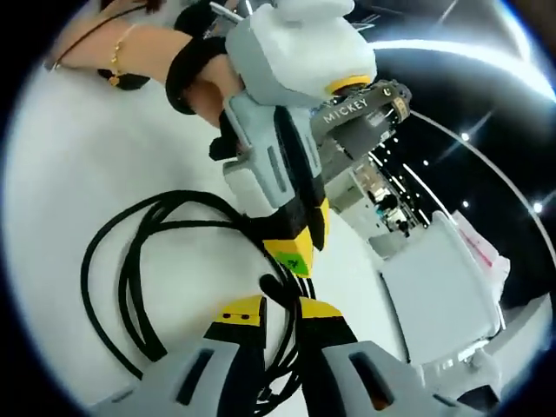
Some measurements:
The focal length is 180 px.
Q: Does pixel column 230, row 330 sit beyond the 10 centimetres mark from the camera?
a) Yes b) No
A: b) No
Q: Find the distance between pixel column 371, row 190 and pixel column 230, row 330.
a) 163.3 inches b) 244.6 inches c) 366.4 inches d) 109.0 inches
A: a) 163.3 inches
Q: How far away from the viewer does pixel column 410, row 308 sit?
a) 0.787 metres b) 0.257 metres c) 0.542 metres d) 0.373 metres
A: d) 0.373 metres
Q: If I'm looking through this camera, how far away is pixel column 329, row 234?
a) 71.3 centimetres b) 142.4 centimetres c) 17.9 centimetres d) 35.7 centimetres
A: d) 35.7 centimetres
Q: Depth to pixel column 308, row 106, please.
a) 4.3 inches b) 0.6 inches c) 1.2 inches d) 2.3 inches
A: a) 4.3 inches
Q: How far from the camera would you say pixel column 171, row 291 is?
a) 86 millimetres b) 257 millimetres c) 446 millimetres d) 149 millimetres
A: a) 86 millimetres
